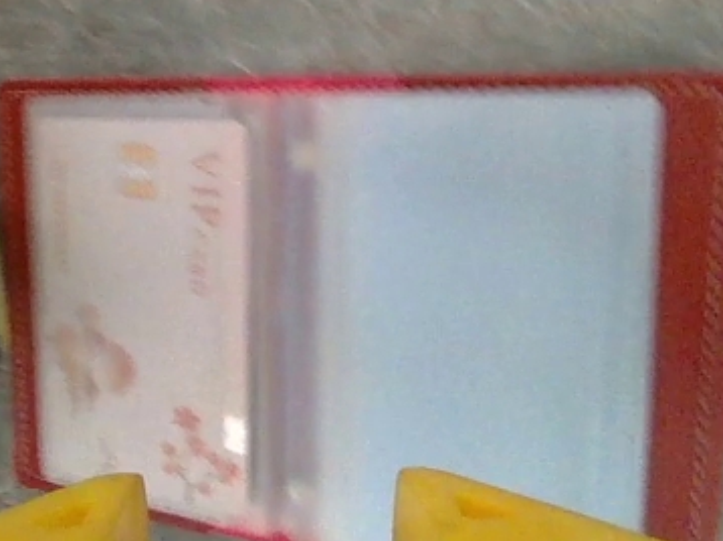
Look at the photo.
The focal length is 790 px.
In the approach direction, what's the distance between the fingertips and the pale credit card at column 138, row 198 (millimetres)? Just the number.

98

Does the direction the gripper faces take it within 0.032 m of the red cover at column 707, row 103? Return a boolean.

false

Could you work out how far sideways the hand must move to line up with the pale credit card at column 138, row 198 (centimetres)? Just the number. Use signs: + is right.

-3.0

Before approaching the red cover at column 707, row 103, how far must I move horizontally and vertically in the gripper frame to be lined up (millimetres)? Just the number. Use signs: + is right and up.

(73, 31)

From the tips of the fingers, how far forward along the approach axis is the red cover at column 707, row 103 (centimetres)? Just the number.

5.6

